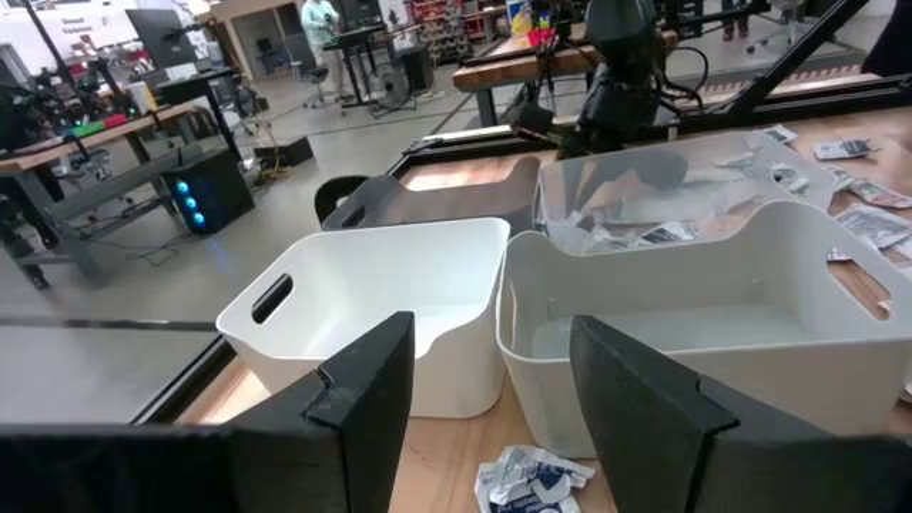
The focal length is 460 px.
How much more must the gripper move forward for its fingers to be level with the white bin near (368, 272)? About 11.9 in.
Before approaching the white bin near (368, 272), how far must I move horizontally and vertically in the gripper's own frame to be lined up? 3.8 in to the left / 4.0 in down.
